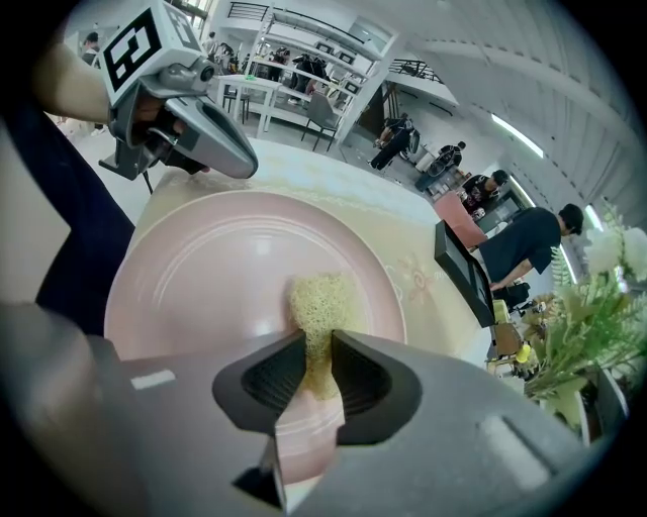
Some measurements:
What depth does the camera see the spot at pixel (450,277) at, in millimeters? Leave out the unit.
309
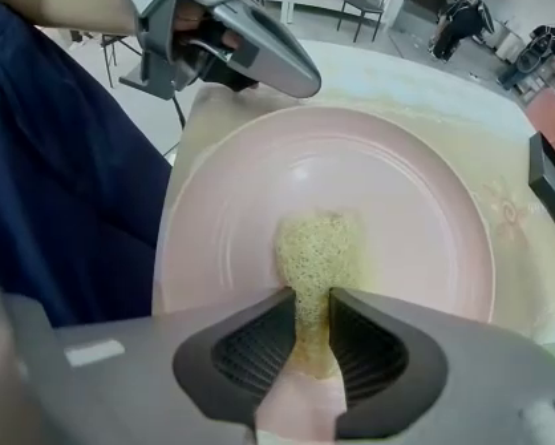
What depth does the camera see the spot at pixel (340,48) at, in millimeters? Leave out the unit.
252
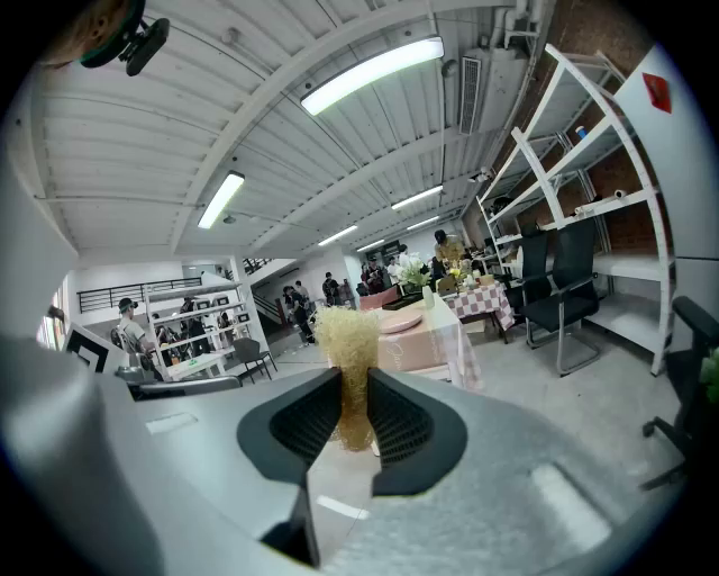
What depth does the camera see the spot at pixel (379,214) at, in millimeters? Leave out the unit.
4527
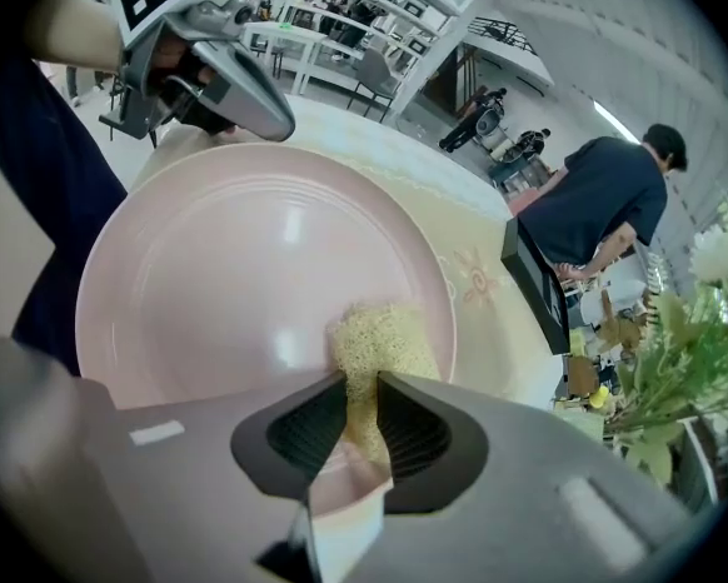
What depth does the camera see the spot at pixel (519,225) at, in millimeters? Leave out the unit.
408
